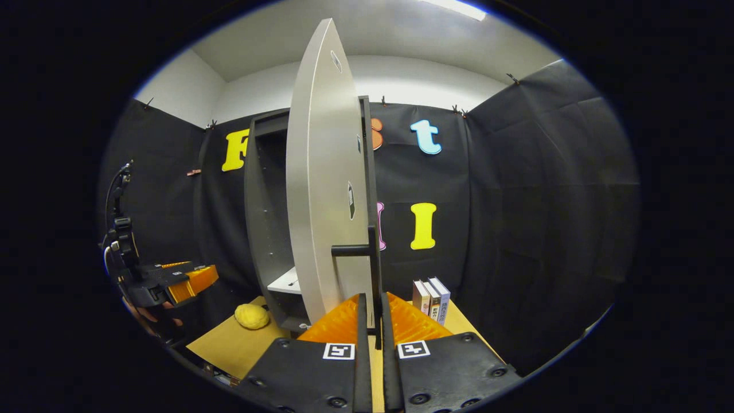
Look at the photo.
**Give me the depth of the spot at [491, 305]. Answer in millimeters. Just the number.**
786

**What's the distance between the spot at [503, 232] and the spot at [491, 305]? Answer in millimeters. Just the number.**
518

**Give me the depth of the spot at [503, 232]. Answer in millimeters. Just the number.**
797

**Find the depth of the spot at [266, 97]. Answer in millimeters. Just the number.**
781

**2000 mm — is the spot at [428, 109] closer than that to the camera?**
Yep.

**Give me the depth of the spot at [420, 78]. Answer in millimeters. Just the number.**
1087

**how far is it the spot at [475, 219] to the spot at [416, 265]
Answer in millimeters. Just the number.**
521

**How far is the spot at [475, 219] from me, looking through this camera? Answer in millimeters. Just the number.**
1072

